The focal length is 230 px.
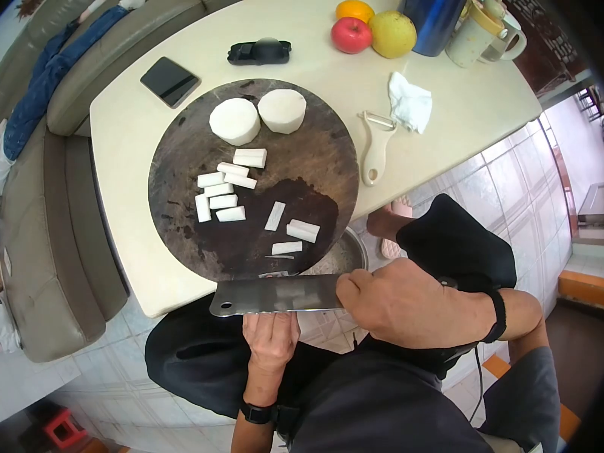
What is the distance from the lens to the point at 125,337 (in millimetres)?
805

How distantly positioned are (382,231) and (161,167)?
52.9 cm

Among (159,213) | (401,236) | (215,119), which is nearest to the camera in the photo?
(215,119)

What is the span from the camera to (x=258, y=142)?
0.30 meters

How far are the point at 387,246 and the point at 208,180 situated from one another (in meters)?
0.67

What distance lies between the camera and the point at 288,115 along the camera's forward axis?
258 mm

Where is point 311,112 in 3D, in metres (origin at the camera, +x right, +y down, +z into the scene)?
(0.016, -0.161, 0.302)

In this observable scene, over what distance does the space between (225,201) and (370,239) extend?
0.62 metres

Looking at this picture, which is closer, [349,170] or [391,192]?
[349,170]

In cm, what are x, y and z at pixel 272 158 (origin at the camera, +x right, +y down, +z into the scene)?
(-3.8, -9.2, 30.2)

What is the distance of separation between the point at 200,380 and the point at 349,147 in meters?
0.39

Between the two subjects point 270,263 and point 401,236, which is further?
point 401,236

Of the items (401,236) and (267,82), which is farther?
(401,236)

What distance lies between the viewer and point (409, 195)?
0.79m

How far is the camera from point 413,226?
18.13 inches

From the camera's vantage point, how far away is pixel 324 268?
782 millimetres

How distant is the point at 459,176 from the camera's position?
0.79 m

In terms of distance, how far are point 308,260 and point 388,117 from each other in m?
0.26

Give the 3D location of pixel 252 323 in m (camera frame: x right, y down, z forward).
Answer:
(-0.059, 0.118, 0.262)

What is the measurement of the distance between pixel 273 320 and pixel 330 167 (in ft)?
0.67

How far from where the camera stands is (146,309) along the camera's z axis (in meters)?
0.34

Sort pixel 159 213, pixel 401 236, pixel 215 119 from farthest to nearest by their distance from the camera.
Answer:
pixel 401 236
pixel 159 213
pixel 215 119

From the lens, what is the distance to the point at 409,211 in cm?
76.1
